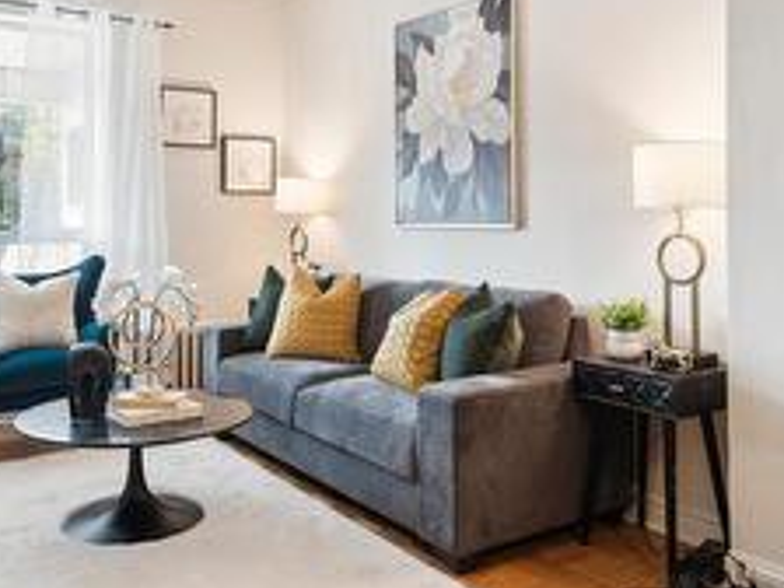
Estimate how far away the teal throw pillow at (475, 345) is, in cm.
294.9
